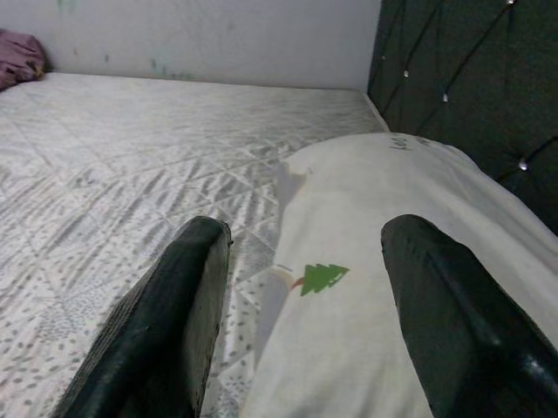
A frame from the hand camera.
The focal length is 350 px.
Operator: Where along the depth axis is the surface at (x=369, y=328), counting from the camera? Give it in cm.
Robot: roughly 26.9 centimetres
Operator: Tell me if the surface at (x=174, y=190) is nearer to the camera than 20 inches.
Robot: nope
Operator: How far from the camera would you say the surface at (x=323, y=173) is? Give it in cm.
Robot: roughly 48.1 centimetres
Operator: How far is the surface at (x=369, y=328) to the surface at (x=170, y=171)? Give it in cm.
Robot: roughly 60.1 centimetres
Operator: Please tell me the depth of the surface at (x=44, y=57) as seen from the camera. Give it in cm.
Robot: roughly 137.3 centimetres
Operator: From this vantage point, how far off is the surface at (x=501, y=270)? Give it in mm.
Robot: roughly 298 millimetres
